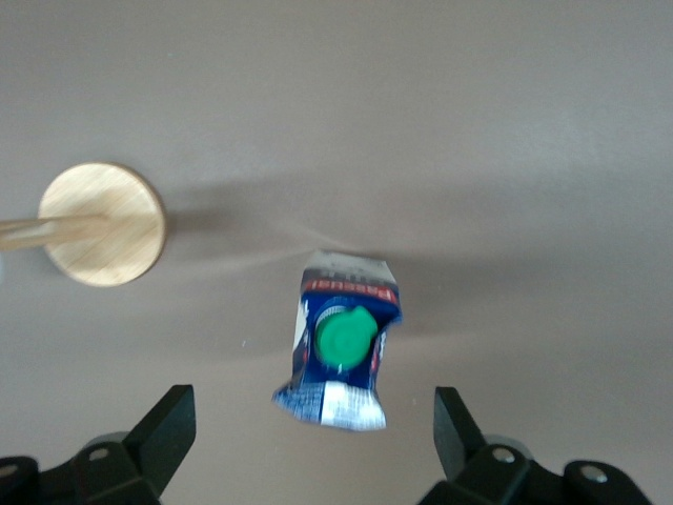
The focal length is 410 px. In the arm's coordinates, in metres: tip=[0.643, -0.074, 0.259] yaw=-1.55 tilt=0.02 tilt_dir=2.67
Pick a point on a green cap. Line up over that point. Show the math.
Green cap: at (344, 336)
Spot straight below the gripper: (322, 356)
Offset right in the image: about 0.012 m
Offset up in the image: about 0.011 m
Image right, in the arm's axes = (cos(yaw), sin(yaw)) = (cos(-1.55), sin(-1.55)) = (0.021, -1.000)
Image up, in the arm's axes = (-sin(yaw), cos(yaw)) = (1.000, 0.021)
Move = offset right * image right + offset up * image up = 0.012 * (0.021, -1.000) + 0.011 * (1.000, 0.021) = (0.011, -0.012) m
Goal = tip + move = (0.643, -0.074) + (0.011, -0.012) = (0.654, -0.086) m
Length of the move = sqrt(0.011^2 + (-0.012)^2) = 0.016 m
Lined up before moving (within 0.02 m)? 0.016 < 0.02, so yes
